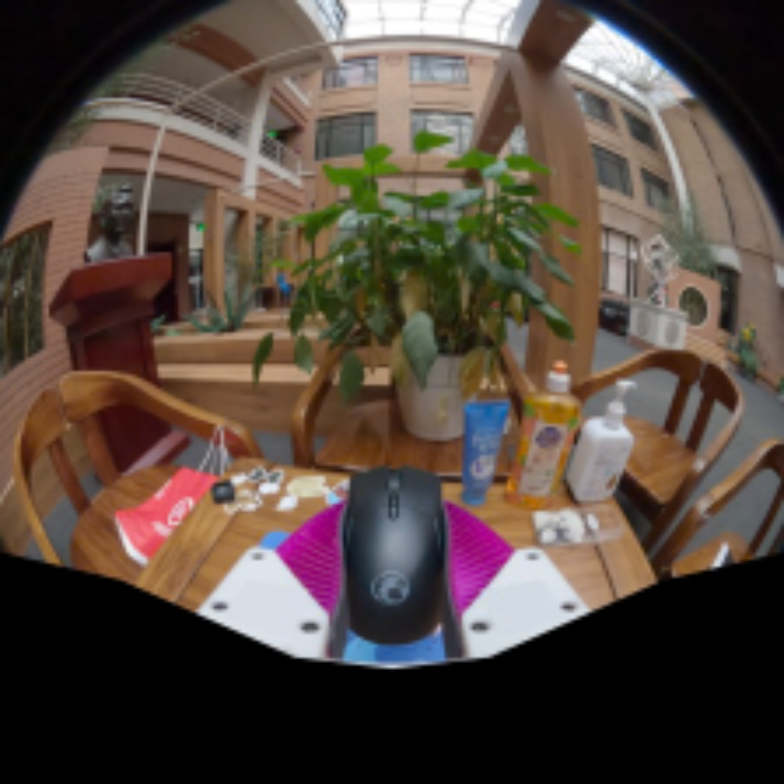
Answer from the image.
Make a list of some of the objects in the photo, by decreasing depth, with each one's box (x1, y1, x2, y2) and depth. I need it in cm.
1. wooden chair: [290, 346, 536, 480]; 95.0 cm
2. small black box: [210, 480, 234, 504]; 40.6 cm
3. blue tube: [462, 399, 511, 504]; 38.8 cm
4. white pump bottle: [567, 382, 637, 504]; 37.2 cm
5. orange liquid bottle: [504, 360, 581, 511]; 35.7 cm
6. clear plastic bag: [532, 508, 623, 546]; 34.8 cm

